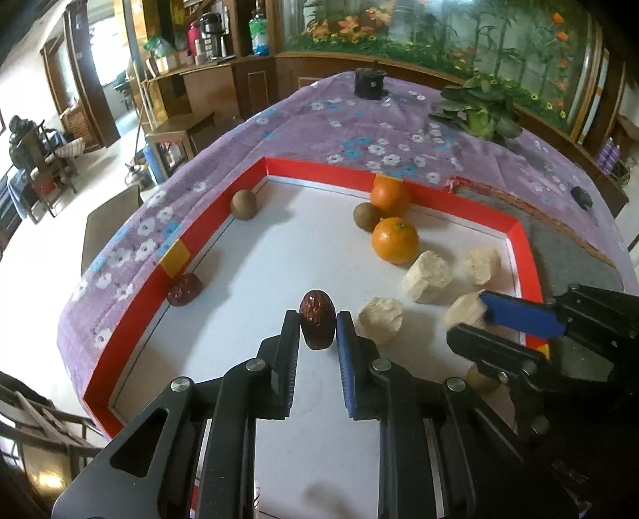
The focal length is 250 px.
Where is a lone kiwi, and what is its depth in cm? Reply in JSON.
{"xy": [243, 205], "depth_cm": 19.3}
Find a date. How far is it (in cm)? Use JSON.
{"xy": [317, 319], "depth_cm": 11.7}
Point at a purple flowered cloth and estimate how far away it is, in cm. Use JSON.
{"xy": [340, 123], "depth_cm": 33.1}
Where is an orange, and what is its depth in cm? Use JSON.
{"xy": [395, 240], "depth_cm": 15.6}
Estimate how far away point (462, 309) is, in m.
0.116
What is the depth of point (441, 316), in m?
0.145
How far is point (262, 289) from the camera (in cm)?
16.2
